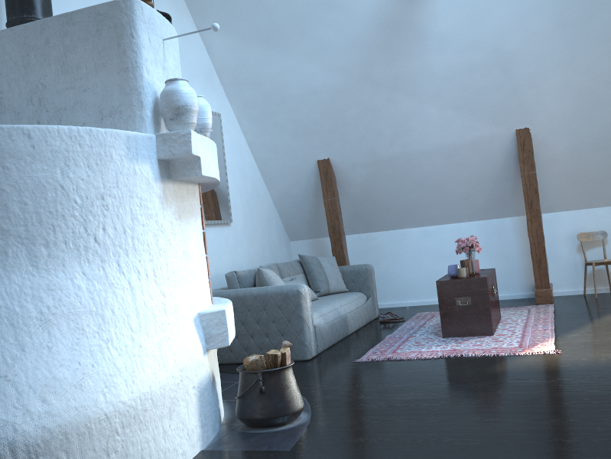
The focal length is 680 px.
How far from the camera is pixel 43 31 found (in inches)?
141

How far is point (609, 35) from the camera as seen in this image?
631 cm

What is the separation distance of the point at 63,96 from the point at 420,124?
15.0 ft

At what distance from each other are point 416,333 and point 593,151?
2868mm

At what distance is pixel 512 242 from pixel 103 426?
6.24 m

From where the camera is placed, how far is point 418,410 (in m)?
3.67

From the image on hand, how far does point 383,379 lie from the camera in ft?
14.7

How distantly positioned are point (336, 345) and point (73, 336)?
11.8ft

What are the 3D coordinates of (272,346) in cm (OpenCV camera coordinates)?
(-27, 96, 554)

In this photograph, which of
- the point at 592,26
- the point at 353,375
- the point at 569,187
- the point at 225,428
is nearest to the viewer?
the point at 225,428

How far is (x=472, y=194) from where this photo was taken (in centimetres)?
784

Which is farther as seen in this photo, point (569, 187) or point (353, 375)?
point (569, 187)

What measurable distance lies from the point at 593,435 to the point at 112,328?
2.13 m

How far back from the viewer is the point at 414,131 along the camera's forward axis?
24.3 feet

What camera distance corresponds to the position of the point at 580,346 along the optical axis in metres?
4.86

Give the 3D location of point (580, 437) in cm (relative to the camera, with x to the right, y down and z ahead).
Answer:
(118, 90, 296)

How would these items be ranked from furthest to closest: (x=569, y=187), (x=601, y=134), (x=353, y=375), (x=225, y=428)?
(x=569, y=187) → (x=601, y=134) → (x=353, y=375) → (x=225, y=428)

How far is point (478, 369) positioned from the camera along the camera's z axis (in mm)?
4484

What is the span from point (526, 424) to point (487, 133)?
4.57 metres

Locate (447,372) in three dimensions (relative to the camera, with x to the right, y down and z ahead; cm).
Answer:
(94, 94, 451)

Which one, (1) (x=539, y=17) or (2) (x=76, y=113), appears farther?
(1) (x=539, y=17)

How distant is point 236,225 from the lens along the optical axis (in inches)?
293

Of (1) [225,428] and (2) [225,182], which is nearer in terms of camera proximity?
(1) [225,428]
